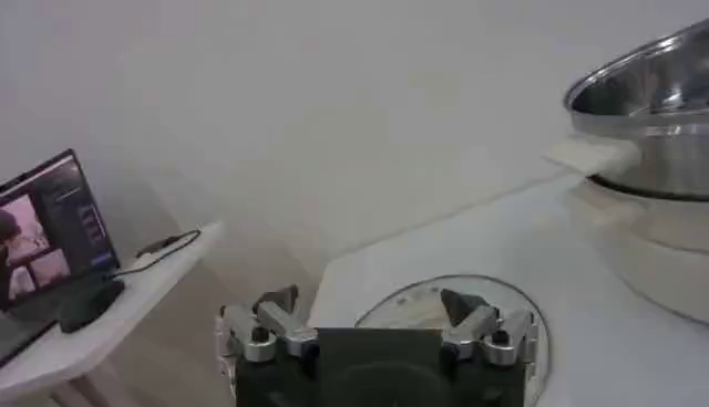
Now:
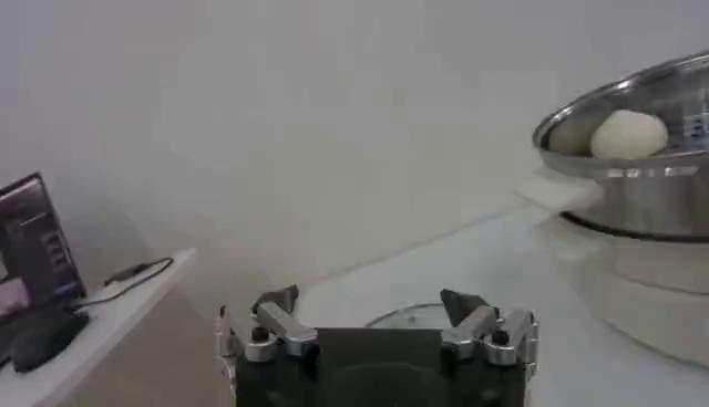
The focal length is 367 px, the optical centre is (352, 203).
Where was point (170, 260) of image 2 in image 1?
[197, 233]
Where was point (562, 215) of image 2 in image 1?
[590, 178]
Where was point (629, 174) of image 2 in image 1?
[669, 131]
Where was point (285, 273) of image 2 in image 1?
[309, 245]
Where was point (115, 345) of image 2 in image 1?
[149, 310]
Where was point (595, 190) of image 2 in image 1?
[630, 151]
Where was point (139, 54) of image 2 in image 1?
[159, 29]
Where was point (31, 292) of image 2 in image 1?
[70, 262]
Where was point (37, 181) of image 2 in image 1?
[71, 158]
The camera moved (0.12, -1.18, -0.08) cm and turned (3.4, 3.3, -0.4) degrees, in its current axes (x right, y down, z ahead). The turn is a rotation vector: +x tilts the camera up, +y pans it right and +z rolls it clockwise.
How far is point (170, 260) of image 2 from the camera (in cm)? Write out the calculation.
Same point in image 1: (197, 233)
Lens distortion: small
Corrected for the turn = (197, 233) rotated by (-3.4, -3.3, 0.4) degrees = (170, 255)
Shift in y = 255 - 260 = -5 px, too small to triangulate
Depth ≈ 68.6 cm
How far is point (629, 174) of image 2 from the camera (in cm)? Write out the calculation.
Same point in image 1: (669, 131)
Lens distortion: small
Corrected for the turn = (669, 131) rotated by (-3.4, -3.3, 0.4) degrees = (632, 158)
Shift in y = 158 - 174 = -16 px
Pixels from centre = 158 - 203 = -45 px
Depth = (focal length × move down - pixels from centre × move ahead) / shift = (367 × (-1.18) - (-45) × (-0.08)) / (-16) = (-433.06 - 3.6) / (-16) = -436.66 / (-16) = 27.3 cm
